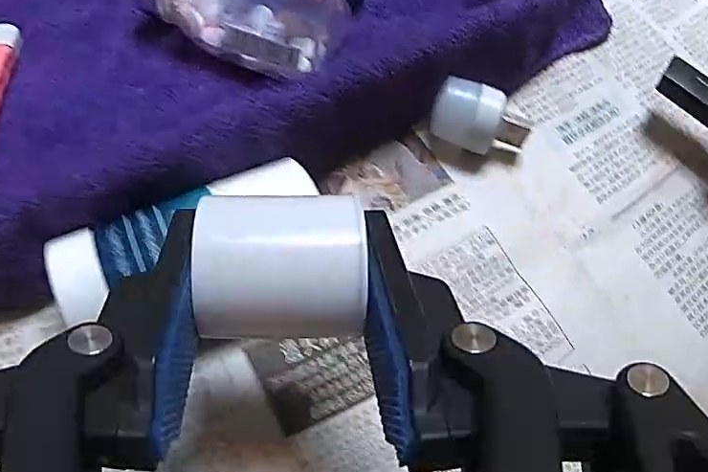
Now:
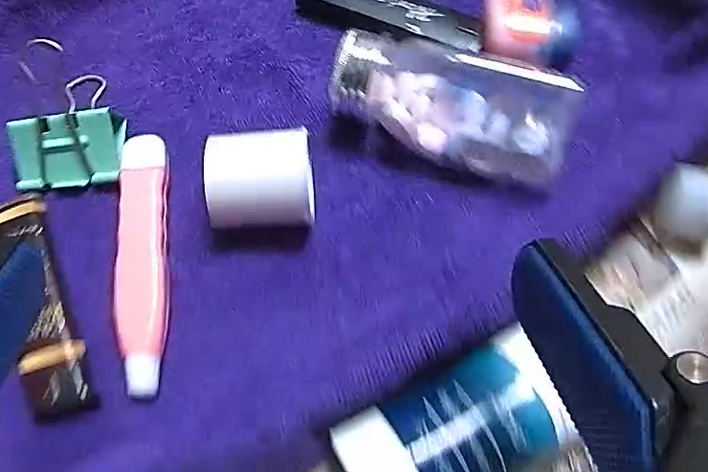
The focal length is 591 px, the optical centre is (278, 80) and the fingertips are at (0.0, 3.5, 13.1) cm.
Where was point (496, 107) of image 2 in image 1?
[261, 8]
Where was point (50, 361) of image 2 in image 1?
out of view
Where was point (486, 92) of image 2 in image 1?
out of view
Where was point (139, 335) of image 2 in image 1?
out of view
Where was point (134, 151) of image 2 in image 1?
out of view
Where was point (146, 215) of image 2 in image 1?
out of view
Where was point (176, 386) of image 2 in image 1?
out of view
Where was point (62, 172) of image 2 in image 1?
out of view
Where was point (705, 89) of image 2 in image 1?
[486, 10]
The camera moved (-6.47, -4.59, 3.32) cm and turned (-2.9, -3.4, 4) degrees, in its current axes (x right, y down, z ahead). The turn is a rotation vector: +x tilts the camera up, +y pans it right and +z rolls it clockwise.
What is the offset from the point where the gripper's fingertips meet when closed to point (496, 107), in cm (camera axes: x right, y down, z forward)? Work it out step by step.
In image 1: (261, 8)
Lens distortion: small
Without the rotation = (261, 8) rotated by (2.9, 3.4, -4) degrees = (290, -22)
Shift in x = 290 - 496 = -206 px
Pixels from centre = 290 - 278 = 12 px
Depth = (focal length * move right - pixels from centre * move ahead) / shift = (591 * (-6.47) - 12 * 3.32) / (-206) = (-3823.77 - 39.84) / (-206) = -3863.61 / (-206) = 18.8 cm
Right of the camera ≈ 7.2 cm
Down from the camera ≈ 0.9 cm
Offset = (right, down, depth) - fingertips = (7.2, 0.9, 18.8) - (0.0, 3.5, 13.1) = (7.2, -2.6, 5.7) cm
Between the fingers? no
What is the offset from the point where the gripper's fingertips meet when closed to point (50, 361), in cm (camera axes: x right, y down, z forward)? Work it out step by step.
In image 1: out of view, so can't triangulate
Estimated depth ≈ 15.4 cm
Right of the camera ≈ -6.9 cm
Down from the camera ≈ 8.4 cm
Offset = (right, down, depth) - fingertips = (-6.9, 8.4, 15.4) - (0.0, 3.5, 13.1) = (-6.9, 4.9, 2.3) cm
Between the fingers? no
